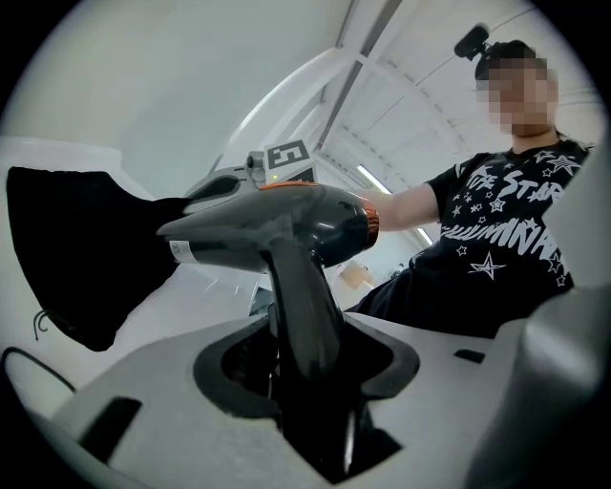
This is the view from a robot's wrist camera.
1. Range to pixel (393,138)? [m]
1.757 m or so.
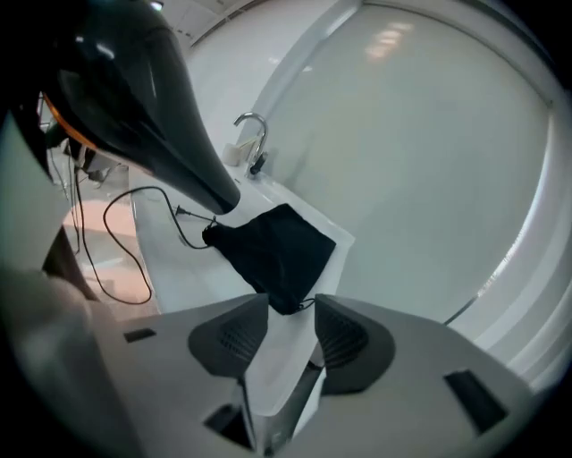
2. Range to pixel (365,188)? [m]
0.512 m or so.
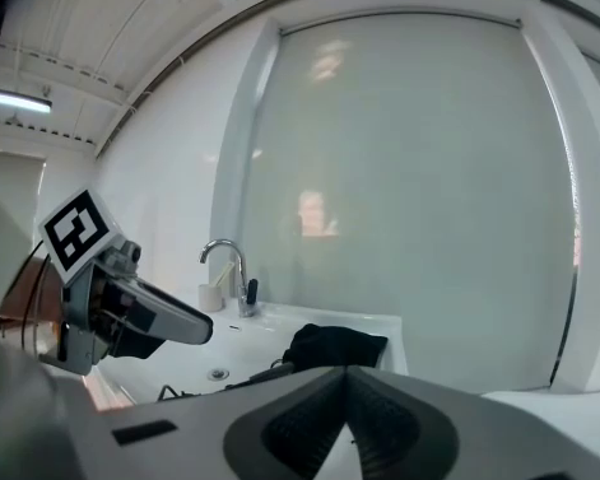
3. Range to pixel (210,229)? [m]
0.827 m or so.
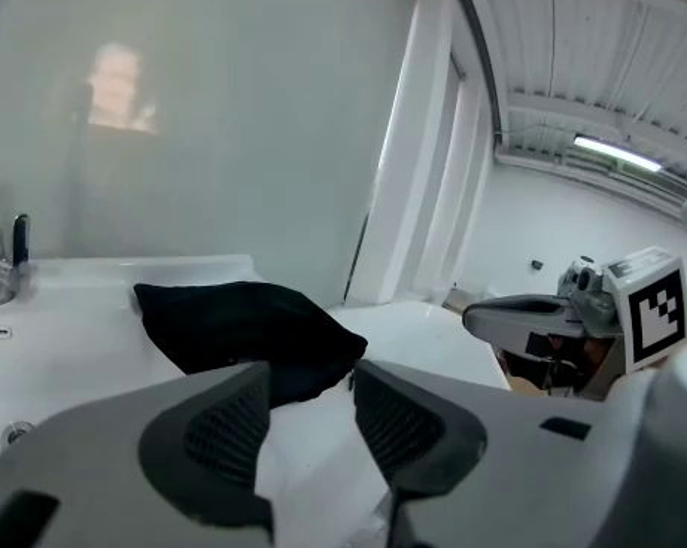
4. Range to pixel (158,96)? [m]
0.300 m or so.
